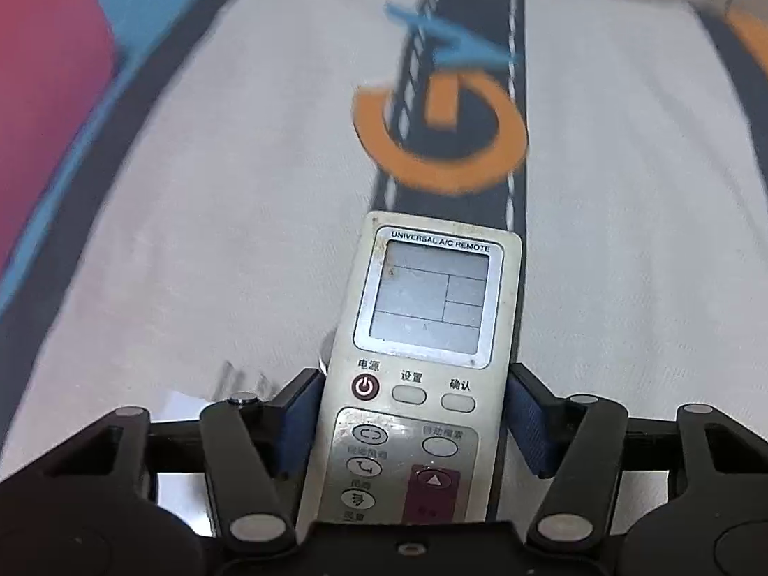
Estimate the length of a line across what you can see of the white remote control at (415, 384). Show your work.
Physical size ≈ 4.4 cm
Edges: (327, 369), (502, 399)
Size in the image = √((502 - 327)² + (399 - 369)²) = 178 px
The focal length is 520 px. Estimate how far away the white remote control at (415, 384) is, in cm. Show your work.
Distance = focal length · physical size / size in the image = 520 · 4.4 / 178 = 12.9 cm
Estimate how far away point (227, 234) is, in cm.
20.4
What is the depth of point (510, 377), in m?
0.13
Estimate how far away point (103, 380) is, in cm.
17.3
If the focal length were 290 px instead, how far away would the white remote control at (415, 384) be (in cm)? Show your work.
Distance = focal length · physical size / size in the image = 290 · 4.4 / 178 = 7.2 cm
